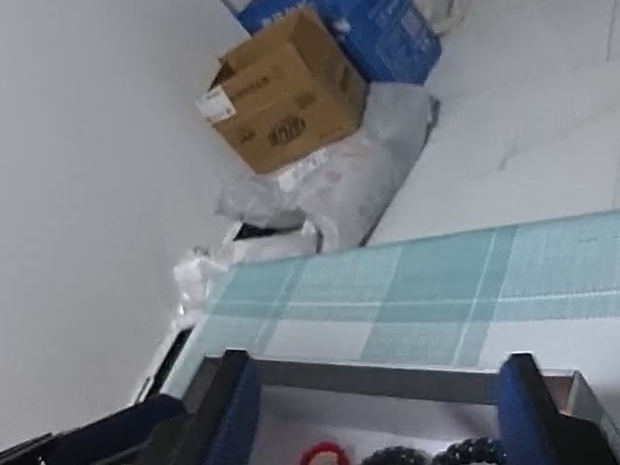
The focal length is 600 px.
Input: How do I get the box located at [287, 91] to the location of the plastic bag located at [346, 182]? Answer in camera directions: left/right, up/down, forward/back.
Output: right: 0.113 metres, down: 0.173 metres, back: 0.016 metres
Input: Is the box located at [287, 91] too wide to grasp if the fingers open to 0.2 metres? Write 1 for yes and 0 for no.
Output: 1
